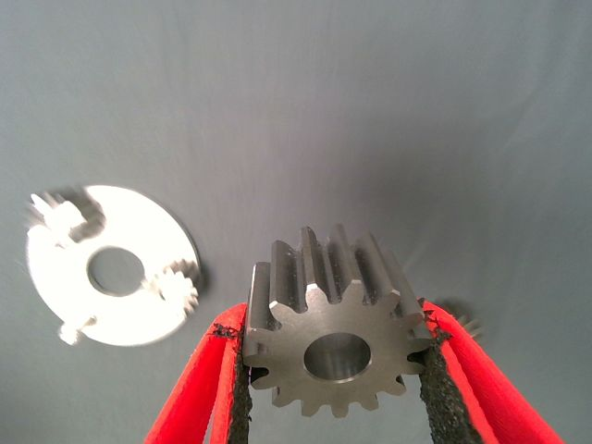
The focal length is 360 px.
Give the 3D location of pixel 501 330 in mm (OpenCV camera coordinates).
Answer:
(184, 104, 323)

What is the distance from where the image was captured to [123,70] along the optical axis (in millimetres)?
251

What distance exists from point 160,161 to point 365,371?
23.8cm

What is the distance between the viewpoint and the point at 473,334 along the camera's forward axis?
32.3 cm

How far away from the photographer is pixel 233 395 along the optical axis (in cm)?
6.7

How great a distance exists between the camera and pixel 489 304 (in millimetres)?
316

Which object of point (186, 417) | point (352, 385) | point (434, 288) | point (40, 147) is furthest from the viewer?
point (434, 288)

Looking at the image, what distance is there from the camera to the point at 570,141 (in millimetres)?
279

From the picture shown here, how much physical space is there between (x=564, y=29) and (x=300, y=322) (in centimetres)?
31.0

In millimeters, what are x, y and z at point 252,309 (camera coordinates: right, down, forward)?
(-11, 20, 78)

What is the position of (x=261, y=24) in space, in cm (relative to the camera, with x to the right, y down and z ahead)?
(-2.9, -13.6, 24.9)

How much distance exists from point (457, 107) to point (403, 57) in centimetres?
5.6

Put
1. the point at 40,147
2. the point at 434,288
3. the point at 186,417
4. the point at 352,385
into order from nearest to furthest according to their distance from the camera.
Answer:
the point at 186,417, the point at 352,385, the point at 40,147, the point at 434,288

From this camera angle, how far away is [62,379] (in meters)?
0.321

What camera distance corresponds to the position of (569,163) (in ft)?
0.931

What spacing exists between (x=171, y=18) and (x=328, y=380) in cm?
25.8

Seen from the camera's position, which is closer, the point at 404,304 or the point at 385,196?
the point at 404,304

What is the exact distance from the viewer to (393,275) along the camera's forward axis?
0.082 meters

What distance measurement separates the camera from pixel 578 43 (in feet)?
0.854

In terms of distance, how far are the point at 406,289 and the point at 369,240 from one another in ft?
0.053

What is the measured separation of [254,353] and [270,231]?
0.215 meters

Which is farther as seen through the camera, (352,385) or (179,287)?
(179,287)

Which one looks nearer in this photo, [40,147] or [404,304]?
[404,304]
